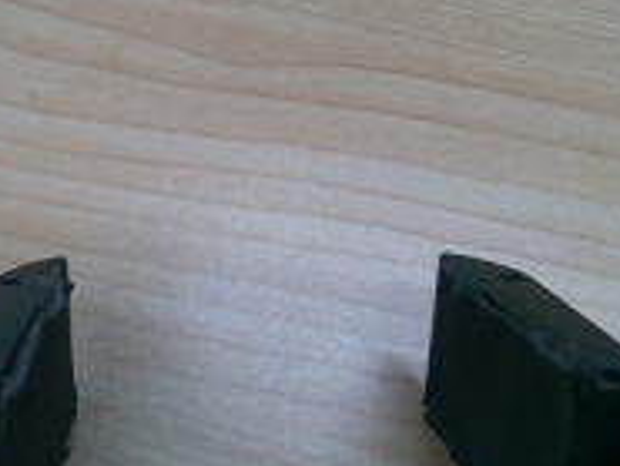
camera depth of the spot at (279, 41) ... 150 millimeters
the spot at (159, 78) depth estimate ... 141 millimeters
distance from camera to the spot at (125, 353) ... 109 millimeters
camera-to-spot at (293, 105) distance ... 141 millimeters
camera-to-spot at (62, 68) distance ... 139 millimeters
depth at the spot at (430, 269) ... 125 millimeters
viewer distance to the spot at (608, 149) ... 145 millimeters
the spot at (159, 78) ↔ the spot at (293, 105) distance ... 27 millimeters
